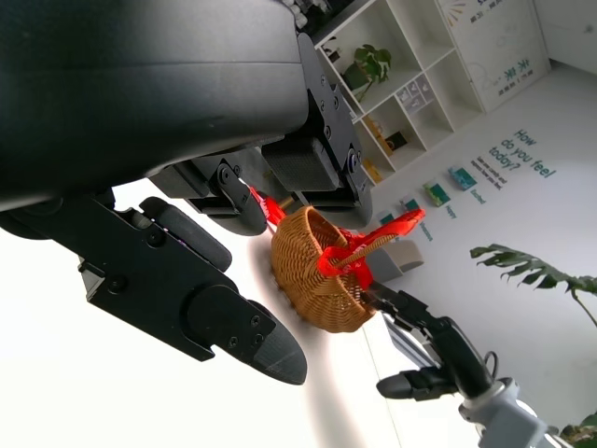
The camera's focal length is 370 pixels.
Seen from the camera, the basket at column 323, row 280 lies at a depth of 50 cm.
In this photo, of point column 391, row 276 and point column 416, row 167, the more distant one is point column 416, row 167.
From where the picture was taken, point column 540, row 99 is about 338 cm away.
The camera is separated from point column 10, row 334 by 22 cm.
Looking through the camera, point column 572, row 160 is about 285 cm away.
When point column 547, row 35 and point column 573, row 317 are compared by distance to the camera, the closer is point column 573, row 317.
